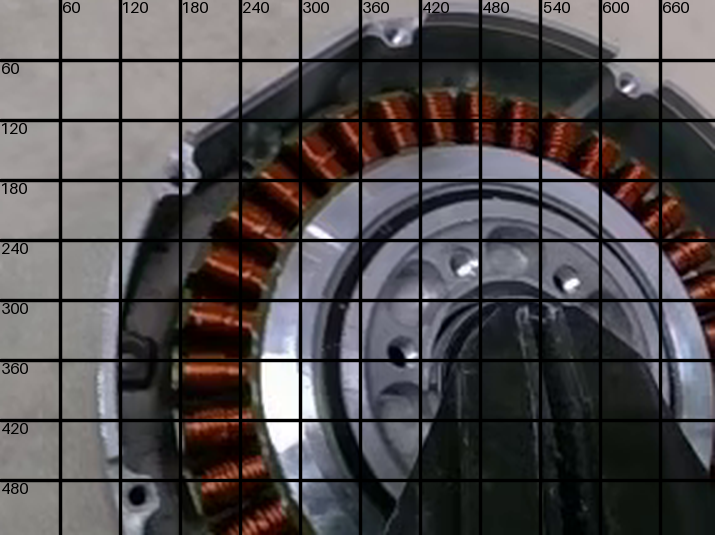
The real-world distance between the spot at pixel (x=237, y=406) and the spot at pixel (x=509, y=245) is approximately 3.4 cm.
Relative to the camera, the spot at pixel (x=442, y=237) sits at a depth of 10.9 cm.
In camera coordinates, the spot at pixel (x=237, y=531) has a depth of 10.2 cm.
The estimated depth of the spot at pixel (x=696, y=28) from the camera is 16.7 cm.
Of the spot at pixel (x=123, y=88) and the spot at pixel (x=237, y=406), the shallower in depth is the spot at pixel (x=237, y=406).
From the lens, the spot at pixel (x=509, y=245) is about 10.9 cm away.
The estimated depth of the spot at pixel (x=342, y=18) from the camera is 14.5 cm.
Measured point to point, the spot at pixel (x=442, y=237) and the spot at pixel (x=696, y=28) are 8.6 cm apart.
